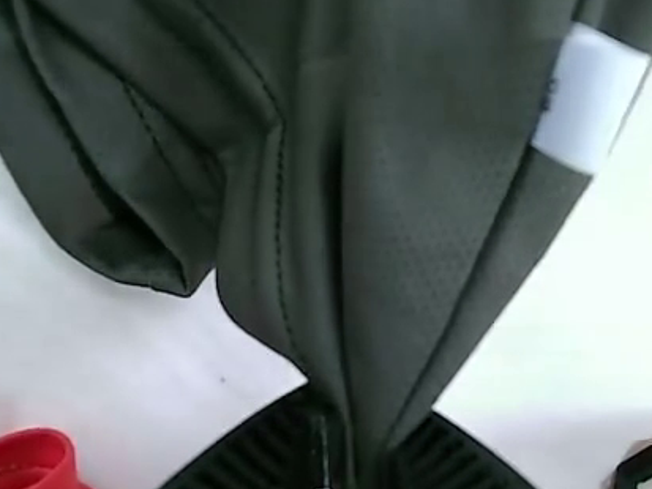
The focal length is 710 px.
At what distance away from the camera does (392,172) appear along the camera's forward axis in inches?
4.26

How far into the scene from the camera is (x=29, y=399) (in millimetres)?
187

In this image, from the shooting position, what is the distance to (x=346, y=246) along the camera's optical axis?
11.3 cm

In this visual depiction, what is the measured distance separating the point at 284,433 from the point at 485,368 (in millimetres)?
98

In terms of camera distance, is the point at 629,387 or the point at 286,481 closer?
the point at 286,481

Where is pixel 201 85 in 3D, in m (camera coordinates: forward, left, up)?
(0.139, 0.023, 0.029)

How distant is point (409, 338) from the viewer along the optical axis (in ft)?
0.361

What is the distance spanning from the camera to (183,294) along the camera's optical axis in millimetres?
168

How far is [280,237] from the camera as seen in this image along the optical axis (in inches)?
4.81

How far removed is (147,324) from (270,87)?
76mm

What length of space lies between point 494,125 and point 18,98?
92 mm

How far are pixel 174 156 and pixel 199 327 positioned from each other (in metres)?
0.050

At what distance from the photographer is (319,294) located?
11.6cm

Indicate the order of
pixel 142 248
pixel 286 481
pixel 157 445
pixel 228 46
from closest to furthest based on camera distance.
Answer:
pixel 286 481 → pixel 228 46 → pixel 142 248 → pixel 157 445

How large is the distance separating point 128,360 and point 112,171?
0.058 meters

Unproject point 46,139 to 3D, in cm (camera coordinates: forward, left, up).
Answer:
(14.7, 5.4, 2.0)

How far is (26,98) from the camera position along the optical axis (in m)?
0.144

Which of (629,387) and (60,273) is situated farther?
(629,387)

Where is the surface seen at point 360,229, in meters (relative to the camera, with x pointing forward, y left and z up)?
(0.110, -0.005, 0.002)

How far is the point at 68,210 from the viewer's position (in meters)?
0.154

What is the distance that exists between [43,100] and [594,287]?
0.139 meters

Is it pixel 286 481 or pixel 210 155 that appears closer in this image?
pixel 286 481

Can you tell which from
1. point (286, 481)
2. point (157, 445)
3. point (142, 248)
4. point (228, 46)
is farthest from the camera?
point (157, 445)
